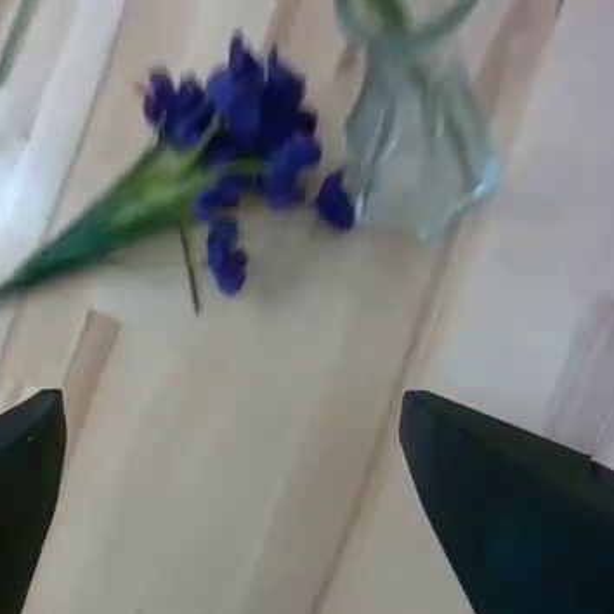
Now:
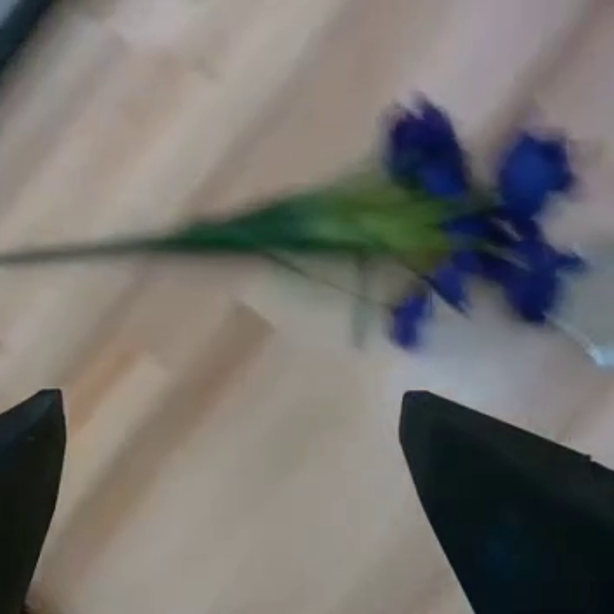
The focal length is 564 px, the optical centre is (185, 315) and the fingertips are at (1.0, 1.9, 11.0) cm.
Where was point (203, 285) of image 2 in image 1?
[62, 305]
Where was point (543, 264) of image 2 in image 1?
[284, 164]
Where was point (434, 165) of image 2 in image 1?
[185, 120]
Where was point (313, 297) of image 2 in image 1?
[150, 281]
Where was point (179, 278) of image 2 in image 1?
[42, 307]
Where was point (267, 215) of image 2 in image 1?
[85, 224]
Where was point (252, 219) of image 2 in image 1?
[71, 233]
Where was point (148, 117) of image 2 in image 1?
out of view
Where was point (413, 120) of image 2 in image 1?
[154, 91]
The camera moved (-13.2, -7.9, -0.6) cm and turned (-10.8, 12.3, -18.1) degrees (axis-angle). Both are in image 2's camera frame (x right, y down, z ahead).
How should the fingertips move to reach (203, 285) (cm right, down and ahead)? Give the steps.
In image 1: (62, 305)
Lens distortion: small
Corrected for the turn = (62, 305) rotated by (10.8, -12.3, 18.1) degrees = (-49, 131)
Disparity in x = -49 − 203 = -252 px
Pixels from centre = -49 − 185 = -234 px
Depth = (focal length × move right − pixels from centre × move ahead) / disparity = (564 × (-13.2) − (-234) × (-0.6)) / (-252) = (-7444.8 − 140.4) / (-252) = -7585.2 / (-252) = 30.1 cm
Right of the camera = (x − centre x) × depth / focal length = (203 − 185) × 30.1 / 564 = 1.0 cm
Down from the camera = (y − centre y) × depth / focal length = (285 − 315) × 30.1 / 564 = -1.6 cm
From the fingertips = (right, down, depth) − fingertips = (1.0, -1.6, 30.1) − (1.0, 1.9, 11.0) = (0.0, -3.5, 19.1) cm
Would the fingertips close on that exact spot? no
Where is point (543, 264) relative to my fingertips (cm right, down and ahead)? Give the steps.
In image 1: (284, 164)
Lens distortion: small
Corrected for the turn = (284, 164) rotated by (10.8, -12.3, 18.1) degrees = (227, 71)
Disparity in x = 227 − 543 = -316 px
Pixels from centre = 227 − 185 = 42 px
Depth = (focal length × move right − pixels from centre × move ahead) / disparity = (564 × (-13.2) − 42 × (-0.6)) / (-316) = (-7444.8 − (-25.2)) / (-316) = -7419.6 / (-316) = 23.5 cm
Right of the camera = (x − centre x) × depth / focal length = (543 − 185) × 23.5 / 564 = 14.9 cm
Down from the camera = (y − centre y) × depth / focal length = (264 − 315) × 23.5 / 564 = -2.1 cm
From the fingertips = (right, down, depth) − fingertips = (14.9, -2.1, 23.5) − (1.0, 1.9, 11.0) = (13.9, -4.0, 12.5) cm
Would the fingertips close on that exact spot? no
